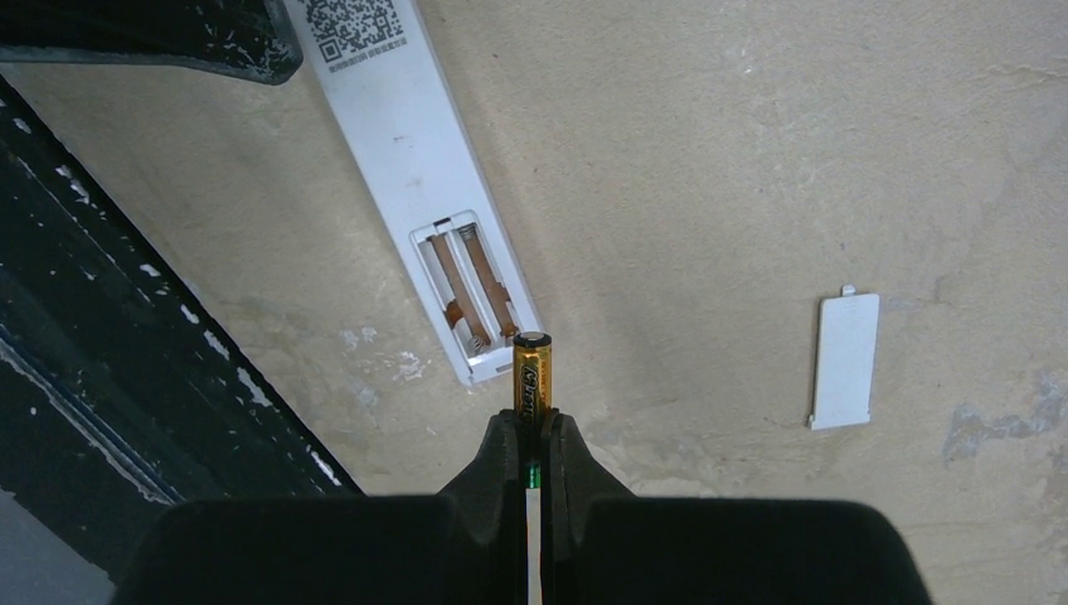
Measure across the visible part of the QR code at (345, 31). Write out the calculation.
Physical size ≈ 2.6 cm
Edges: (312, 31), (402, 31)
Apparent size = 402 - 312 = 90 px
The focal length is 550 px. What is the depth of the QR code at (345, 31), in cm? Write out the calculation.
Distance = focal length * physical size / apparent size = 550 * 2.6 / 90 = 15.9 cm
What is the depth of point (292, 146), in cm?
18.8
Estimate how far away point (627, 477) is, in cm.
24.5
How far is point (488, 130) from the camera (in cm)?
19.0
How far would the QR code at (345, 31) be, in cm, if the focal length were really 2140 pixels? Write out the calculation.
Distance = focal length * physical size / apparent size = 2140 * 2.6 / 90 = 61.8 cm
